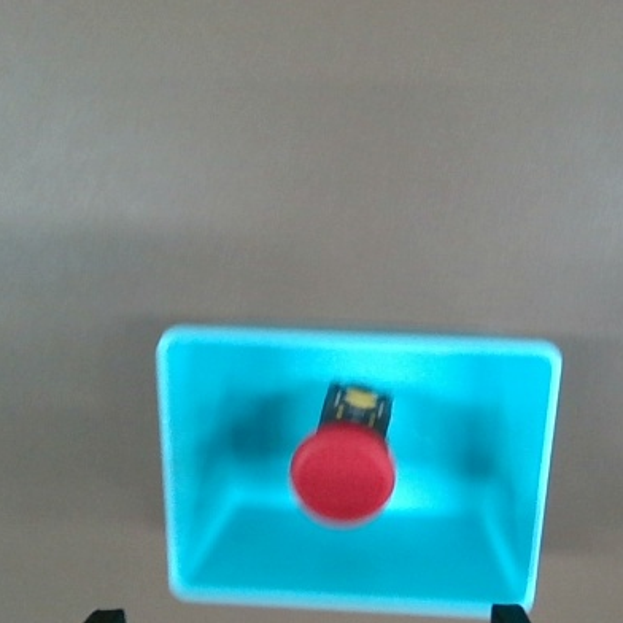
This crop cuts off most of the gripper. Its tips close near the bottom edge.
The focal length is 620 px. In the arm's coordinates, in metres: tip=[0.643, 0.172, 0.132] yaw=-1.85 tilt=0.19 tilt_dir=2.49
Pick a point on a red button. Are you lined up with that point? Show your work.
Red button: at (340, 468)
Spot straight below the gripper: (334, 515)
Offset right in the image ≈ 0.002 m
Offset up in the image ≈ 0.018 m
Image right, in the arm's axes = (cos(yaw), sin(yaw)) = (cos(-1.85), sin(-1.85)) = (-0.276, -0.961)
Image up, in the arm's axes = (-sin(yaw), cos(yaw)) = (0.961, -0.276)
Move = offset right · image right + offset up · image up = 0.002 · (-0.276, -0.961) + 0.018 · (0.961, -0.276) = (0.017, -0.007) m
Target = tip + move = (0.643, 0.172) + (0.017, -0.007) = (0.660, 0.165) m
Distance to move = √(0.017² + (-0.007)²) = 0.018 m
Lined up (within 0.02 m)? 0.018 < 0.02, so yes
